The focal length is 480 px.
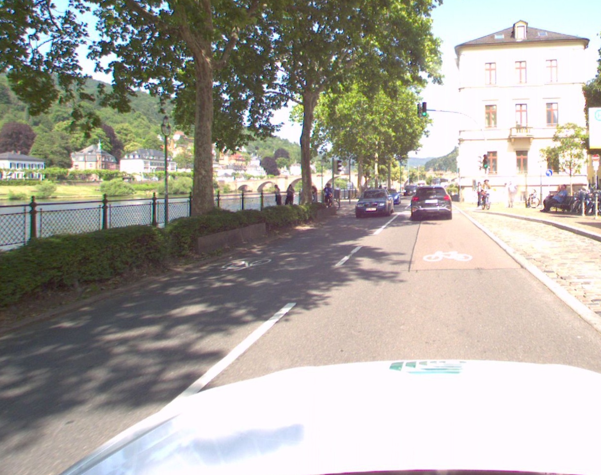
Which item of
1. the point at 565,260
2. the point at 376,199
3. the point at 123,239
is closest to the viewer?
the point at 565,260

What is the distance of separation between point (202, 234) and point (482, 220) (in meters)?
10.4

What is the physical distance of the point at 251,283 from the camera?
8.52m

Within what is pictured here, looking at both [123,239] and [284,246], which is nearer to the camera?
[123,239]

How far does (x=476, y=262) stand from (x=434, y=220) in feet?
36.0

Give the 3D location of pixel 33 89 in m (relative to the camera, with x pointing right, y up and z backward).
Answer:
(-7.83, 4.56, -16.67)

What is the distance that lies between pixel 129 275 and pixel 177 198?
10117 mm

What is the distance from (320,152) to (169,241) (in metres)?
40.6

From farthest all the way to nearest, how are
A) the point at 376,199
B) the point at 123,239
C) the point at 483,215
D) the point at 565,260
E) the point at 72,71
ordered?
the point at 376,199, the point at 483,215, the point at 72,71, the point at 123,239, the point at 565,260

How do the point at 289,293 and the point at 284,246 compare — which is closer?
the point at 289,293

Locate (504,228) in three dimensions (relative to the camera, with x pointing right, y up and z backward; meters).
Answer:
(6.52, 0.22, -14.27)

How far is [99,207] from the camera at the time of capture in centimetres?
1584

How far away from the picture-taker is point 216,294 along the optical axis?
25.8ft

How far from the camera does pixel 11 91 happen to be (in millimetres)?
15853

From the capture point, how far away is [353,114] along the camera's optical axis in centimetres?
4393

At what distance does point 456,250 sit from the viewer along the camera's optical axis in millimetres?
10553

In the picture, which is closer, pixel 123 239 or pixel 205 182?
pixel 123 239

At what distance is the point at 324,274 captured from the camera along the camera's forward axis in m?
8.65

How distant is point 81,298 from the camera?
858cm

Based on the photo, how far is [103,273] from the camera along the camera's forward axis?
948 cm

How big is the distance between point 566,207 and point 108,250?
1751cm

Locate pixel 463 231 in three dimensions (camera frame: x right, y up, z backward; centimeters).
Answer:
(511, 13, -1429)

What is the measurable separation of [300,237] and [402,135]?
32.2m
